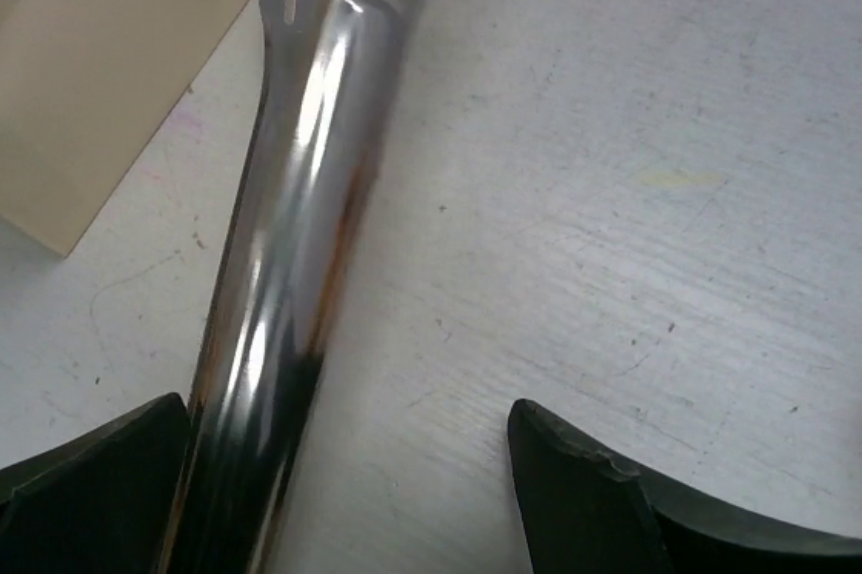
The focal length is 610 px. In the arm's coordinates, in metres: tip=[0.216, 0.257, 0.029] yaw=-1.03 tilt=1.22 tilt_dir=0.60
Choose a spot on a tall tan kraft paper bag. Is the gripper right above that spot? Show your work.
Tall tan kraft paper bag: at (28, 83)
Spot straight below the gripper: (354, 426)
Gap right in the image ≈ -0.083 m
Gap up in the image ≈ 0.085 m
Image right, in the arm's axes = (cos(yaw), sin(yaw)) = (cos(-1.03), sin(-1.03)) = (0.515, -0.857)
Image up, in the arm's axes = (-sin(yaw), cos(yaw)) = (0.857, 0.515)
Move = gap right × image right + gap up × image up = -0.083 × (0.515, -0.857) + 0.085 × (0.857, 0.515) = (0.030, 0.115) m
New position = tip + move = (0.216, 0.257) + (0.030, 0.115) = (0.246, 0.372) m
Distance to move = √(0.030² + 0.115²) = 0.119 m
Lined up (within 0.02 m)? 0.119 ≥ 0.02, so no
